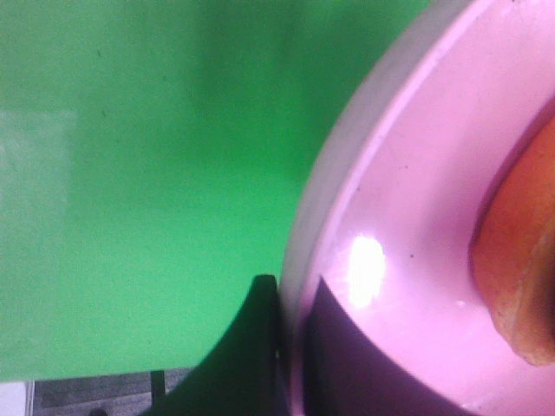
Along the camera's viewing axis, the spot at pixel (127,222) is 7 inches out.
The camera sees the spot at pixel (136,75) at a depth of 6 inches.
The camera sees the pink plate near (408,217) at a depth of 5 inches.
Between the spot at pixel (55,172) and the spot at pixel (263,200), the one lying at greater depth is the spot at pixel (263,200).
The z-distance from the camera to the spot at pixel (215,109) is 7 inches.
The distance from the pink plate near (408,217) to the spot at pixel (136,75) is 4 inches.
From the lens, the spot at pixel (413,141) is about 5 inches away.
